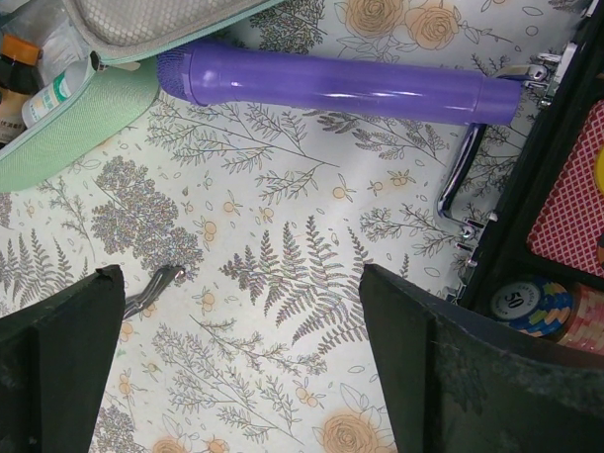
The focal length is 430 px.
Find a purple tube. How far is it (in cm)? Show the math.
Pixel: (223, 72)
Endpoints: (158, 69), (519, 96)
Apparent size = sqrt((519 - 158)^2 + (96 - 69)^2) = 362 px
Physical size: about 22.7 cm
Distance from the camera = focal length * physical size / apparent size = 430 * 22.7 / 362 = 27.0 cm
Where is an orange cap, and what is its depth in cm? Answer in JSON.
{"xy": [20, 49], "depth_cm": 37.2}
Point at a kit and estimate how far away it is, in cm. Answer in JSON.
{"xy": [561, 259], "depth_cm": 24.1}
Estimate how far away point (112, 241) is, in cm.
39.4
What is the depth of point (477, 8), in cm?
26.4
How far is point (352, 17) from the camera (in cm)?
29.2
